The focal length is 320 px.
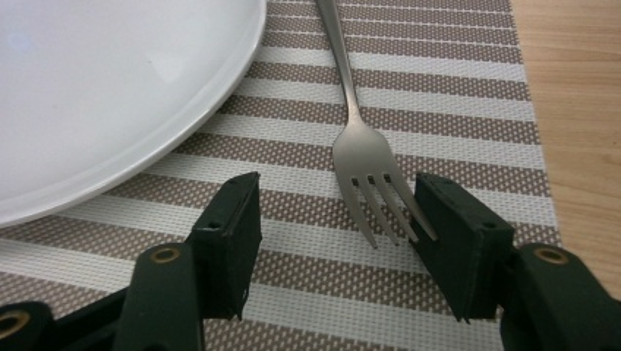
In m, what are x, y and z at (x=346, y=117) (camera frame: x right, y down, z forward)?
(0.016, -0.024, 0.135)

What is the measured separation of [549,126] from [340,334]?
4.54 inches

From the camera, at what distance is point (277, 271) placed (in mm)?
106

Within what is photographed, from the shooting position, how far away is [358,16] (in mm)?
168

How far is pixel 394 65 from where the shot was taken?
0.488ft

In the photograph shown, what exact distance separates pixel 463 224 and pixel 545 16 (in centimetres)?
15.3

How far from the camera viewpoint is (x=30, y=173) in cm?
12.3

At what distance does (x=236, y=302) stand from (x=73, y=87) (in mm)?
143

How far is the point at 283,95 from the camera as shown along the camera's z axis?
143mm

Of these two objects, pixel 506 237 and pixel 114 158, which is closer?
pixel 506 237

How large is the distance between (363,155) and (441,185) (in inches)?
1.11

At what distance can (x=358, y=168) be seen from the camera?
108 millimetres

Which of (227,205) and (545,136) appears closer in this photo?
(227,205)

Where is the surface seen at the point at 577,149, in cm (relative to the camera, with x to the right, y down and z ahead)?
(10.3, -1.0, 12.1)

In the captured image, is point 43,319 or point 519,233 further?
point 519,233

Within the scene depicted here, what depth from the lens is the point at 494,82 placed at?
0.458 ft

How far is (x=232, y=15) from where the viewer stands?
154 millimetres

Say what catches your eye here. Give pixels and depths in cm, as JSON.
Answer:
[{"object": "slim steel fork", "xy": [359, 138], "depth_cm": 11.4}, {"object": "round white ceramic plate", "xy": [103, 88], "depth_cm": 14.8}, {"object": "striped beige-and-white woven placemat", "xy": [440, 88], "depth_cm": 14.0}]
